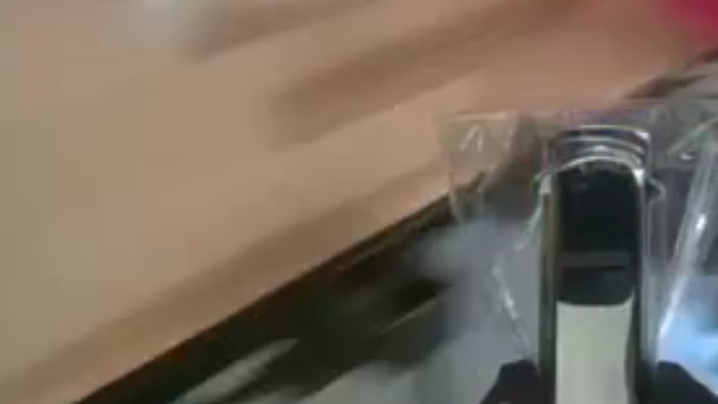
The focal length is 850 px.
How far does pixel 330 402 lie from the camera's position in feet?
1.19

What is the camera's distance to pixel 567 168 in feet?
0.33

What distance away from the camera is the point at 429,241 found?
39.7 cm

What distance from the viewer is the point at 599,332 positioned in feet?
0.32

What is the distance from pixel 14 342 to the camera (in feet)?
0.91

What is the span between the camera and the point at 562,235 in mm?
98

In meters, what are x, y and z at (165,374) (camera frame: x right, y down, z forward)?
(-0.068, 0.063, 0.320)

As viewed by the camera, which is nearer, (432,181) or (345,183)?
(345,183)

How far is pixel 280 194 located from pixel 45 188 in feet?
0.29

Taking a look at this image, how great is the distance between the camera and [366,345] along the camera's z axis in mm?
338

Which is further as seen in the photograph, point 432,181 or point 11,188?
point 432,181

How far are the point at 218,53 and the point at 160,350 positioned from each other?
10.7cm

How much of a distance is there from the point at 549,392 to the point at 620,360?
0.035ft

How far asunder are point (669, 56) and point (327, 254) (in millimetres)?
288

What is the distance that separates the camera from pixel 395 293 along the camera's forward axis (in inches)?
14.01

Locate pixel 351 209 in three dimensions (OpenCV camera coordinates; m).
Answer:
(-0.002, 0.004, 0.364)

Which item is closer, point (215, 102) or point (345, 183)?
point (215, 102)

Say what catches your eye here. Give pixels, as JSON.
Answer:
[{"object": "clear wrapper", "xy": [591, 389]}]
